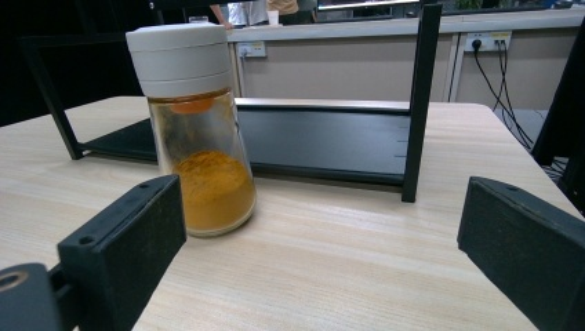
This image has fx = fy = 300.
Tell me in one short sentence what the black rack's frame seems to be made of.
The black rack's frame seems to be made of metal.

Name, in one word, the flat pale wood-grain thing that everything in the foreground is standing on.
Table

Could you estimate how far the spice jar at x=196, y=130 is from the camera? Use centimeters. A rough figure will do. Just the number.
23

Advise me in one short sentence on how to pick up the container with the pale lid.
Grip it gently but firmly around its sides and keep it upright, as it looks breakable.

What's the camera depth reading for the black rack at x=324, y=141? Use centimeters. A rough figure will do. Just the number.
44

